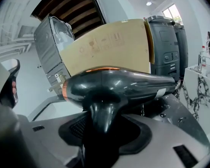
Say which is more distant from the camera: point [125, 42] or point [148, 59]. Point [148, 59].
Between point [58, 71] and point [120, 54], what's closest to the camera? Point [120, 54].
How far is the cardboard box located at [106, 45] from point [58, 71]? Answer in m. 0.764 metres.
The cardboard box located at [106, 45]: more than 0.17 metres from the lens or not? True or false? True.
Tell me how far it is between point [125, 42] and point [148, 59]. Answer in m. 0.165 metres.
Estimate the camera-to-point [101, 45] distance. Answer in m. 0.245 metres.
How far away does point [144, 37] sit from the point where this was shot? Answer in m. 0.205 metres.
